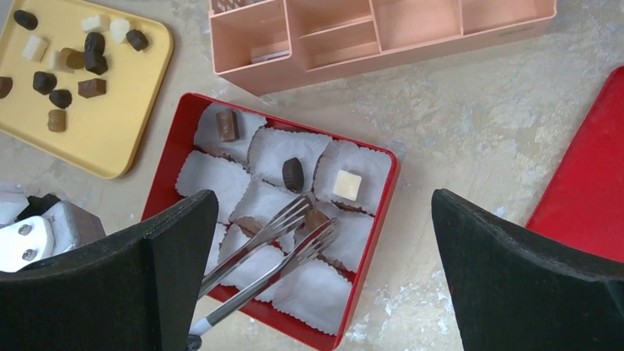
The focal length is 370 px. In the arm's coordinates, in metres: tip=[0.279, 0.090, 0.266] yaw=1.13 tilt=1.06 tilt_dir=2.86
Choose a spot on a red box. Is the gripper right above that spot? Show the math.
Red box: pixel (182, 148)
Going straight down, the gripper lands at: (386, 205)
Error right in the image ~ -0.239 m
Error up in the image ~ 0.068 m
Image right, in the arm's axes = (cos(yaw), sin(yaw)) = (cos(1.13), sin(1.13)) = (0.427, 0.904)
Image up, in the arm's axes = (-sin(yaw), cos(yaw)) = (-0.904, 0.427)
Move = error right * image right + error up * image up = -0.239 * (0.427, 0.904) + 0.068 * (-0.904, 0.427) = (-0.164, -0.187) m
Target = tip + move = (0.279, 0.090) + (-0.164, -0.187) = (0.115, -0.097) m
Distance to move = sqrt((-0.164)**2 + (-0.187)**2) = 0.249 m
Lined up (within 0.02 m)? 0.249 >= 0.02, so no
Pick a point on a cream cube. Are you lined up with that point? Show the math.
Cream cube: pixel (346, 186)
Going straight down, the gripper lands at: (386, 205)
Error right in the image ~ -0.045 m
Error up in the image ~ 0.020 m
Image right, in the arm's axes = (cos(yaw), sin(yaw)) = (cos(1.13), sin(1.13)) = (0.427, 0.904)
Image up, in the arm's axes = (-sin(yaw), cos(yaw)) = (-0.904, 0.427)
Move = error right * image right + error up * image up = -0.045 * (0.427, 0.904) + 0.020 * (-0.904, 0.427) = (-0.037, -0.032) m
Target = tip + move = (0.279, 0.090) + (-0.037, -0.032) = (0.242, 0.058) m
Distance to move = sqrt((-0.037)**2 + (-0.032)**2) = 0.049 m
Lined up (within 0.02 m)? 0.049 >= 0.02, so no
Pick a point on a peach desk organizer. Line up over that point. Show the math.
Peach desk organizer: pixel (458, 0)
Going straight down, the gripper lands at: (386, 205)
Error right in the image ~ 0.074 m
Error up in the image ~ 0.184 m
Image right, in the arm's axes = (cos(yaw), sin(yaw)) = (cos(1.13), sin(1.13)) = (0.427, 0.904)
Image up, in the arm's axes = (-sin(yaw), cos(yaw)) = (-0.904, 0.427)
Move = error right * image right + error up * image up = 0.074 * (0.427, 0.904) + 0.184 * (-0.904, 0.427) = (-0.135, 0.145) m
Target = tip + move = (0.279, 0.090) + (-0.135, 0.145) = (0.144, 0.235) m
Distance to move = sqrt((-0.135)**2 + 0.145**2) = 0.198 m
Lined up before moving (within 0.02 m)? 0.198 >= 0.02, so no
